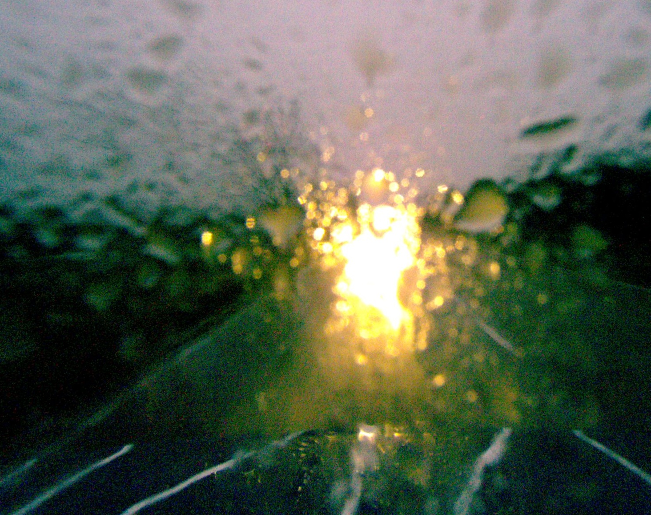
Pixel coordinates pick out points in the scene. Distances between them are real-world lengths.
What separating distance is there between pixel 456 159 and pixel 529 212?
26488mm

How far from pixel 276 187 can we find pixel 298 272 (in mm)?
11940

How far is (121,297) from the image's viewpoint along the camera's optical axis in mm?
10477

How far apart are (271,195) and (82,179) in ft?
40.7

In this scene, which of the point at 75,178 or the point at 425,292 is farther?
the point at 75,178

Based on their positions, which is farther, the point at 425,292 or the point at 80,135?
the point at 80,135

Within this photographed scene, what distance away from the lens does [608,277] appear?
1011 centimetres

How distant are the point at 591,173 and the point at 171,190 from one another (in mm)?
18712

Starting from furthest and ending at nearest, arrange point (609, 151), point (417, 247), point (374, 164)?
point (417, 247)
point (609, 151)
point (374, 164)

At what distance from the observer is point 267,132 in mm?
24053

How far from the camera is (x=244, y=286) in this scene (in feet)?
37.5

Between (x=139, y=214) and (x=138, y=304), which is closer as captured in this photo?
(x=138, y=304)

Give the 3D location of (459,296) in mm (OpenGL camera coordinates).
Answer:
(2943, -840, -8590)

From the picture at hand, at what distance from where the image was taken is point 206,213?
53.7 feet

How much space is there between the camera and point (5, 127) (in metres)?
7.99

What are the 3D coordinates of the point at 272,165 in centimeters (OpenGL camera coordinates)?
(-296, 538, -2376)

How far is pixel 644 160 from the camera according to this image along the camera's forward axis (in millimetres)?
14818

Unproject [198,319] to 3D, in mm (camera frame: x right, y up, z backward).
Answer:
(-2273, -1108, -7902)

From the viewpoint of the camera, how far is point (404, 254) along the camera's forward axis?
1972 centimetres

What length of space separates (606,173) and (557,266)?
26.6ft

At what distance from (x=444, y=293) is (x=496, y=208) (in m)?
25.5

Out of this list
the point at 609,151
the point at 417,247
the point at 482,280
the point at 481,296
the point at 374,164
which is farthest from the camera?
the point at 417,247

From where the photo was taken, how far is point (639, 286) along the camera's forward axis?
839 centimetres
